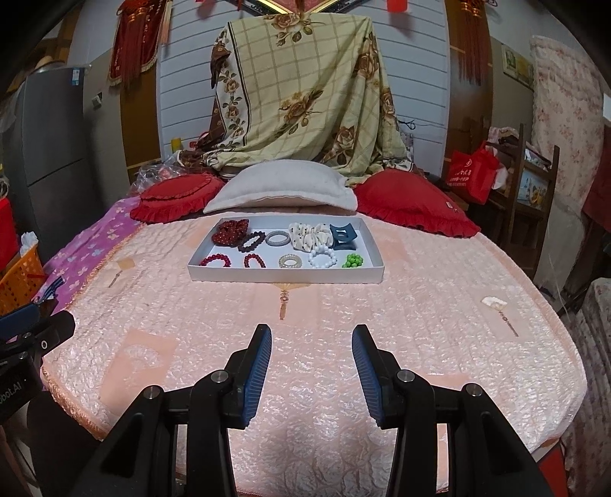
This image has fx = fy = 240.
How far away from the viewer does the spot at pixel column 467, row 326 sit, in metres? 0.294 meters
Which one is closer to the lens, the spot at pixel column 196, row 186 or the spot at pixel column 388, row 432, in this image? The spot at pixel column 388, row 432
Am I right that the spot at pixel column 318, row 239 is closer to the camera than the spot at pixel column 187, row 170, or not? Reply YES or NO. YES
